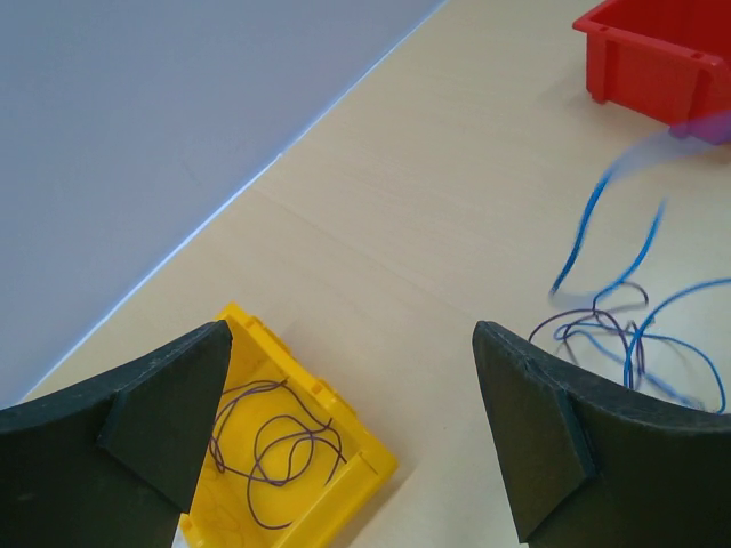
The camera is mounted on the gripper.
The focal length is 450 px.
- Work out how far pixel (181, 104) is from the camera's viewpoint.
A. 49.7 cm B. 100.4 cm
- A. 49.7 cm
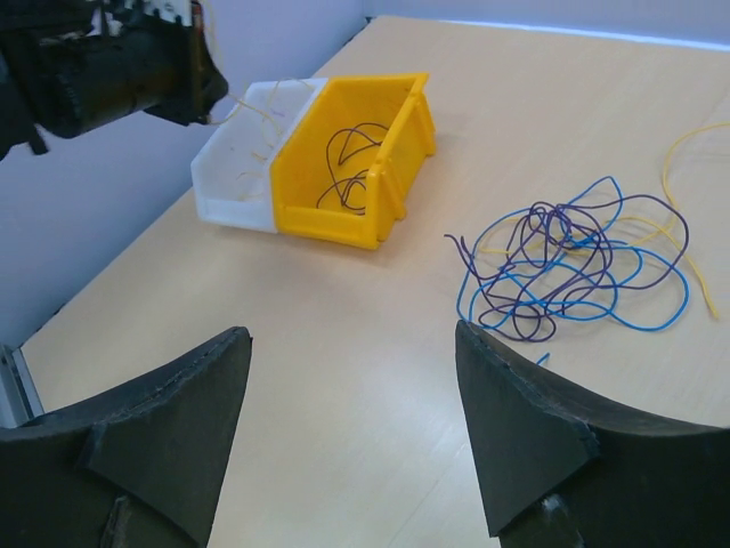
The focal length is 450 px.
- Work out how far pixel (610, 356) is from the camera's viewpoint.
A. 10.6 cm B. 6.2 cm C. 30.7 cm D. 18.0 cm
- C. 30.7 cm
